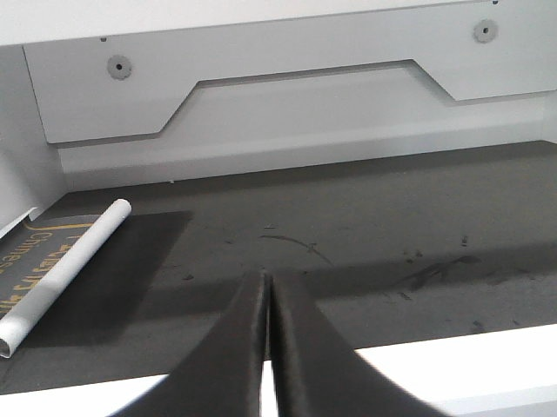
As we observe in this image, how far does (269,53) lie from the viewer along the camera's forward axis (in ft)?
3.14

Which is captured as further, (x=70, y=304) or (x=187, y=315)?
(x=70, y=304)

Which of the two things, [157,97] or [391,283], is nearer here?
[391,283]

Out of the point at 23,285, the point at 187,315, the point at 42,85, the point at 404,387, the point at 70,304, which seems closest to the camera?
the point at 404,387

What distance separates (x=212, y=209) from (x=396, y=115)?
52.0cm

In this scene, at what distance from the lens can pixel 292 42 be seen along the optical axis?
0.95m

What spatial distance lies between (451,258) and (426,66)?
587mm

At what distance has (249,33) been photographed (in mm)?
940

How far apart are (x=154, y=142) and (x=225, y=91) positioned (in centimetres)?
20.9

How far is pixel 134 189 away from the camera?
39.81 inches

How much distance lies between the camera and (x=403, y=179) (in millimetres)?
897

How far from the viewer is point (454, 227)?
65.3 cm

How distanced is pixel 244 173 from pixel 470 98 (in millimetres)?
571

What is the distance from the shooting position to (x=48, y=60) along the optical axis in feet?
3.02

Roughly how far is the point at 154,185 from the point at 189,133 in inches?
5.95

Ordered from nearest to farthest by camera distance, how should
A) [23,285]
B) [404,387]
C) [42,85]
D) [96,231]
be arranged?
[404,387], [23,285], [96,231], [42,85]

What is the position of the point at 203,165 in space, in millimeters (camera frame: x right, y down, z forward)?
(-154, -65, 1047)

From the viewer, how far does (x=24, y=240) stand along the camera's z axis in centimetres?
75.4

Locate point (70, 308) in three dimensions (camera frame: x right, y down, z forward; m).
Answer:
(-0.239, 0.144, 0.529)

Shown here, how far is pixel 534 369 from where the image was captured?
0.35 metres

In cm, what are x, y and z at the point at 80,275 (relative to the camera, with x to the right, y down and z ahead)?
(-26.3, 11.9, 61.1)

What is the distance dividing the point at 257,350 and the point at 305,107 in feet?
3.19

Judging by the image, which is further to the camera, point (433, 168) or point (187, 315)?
point (433, 168)
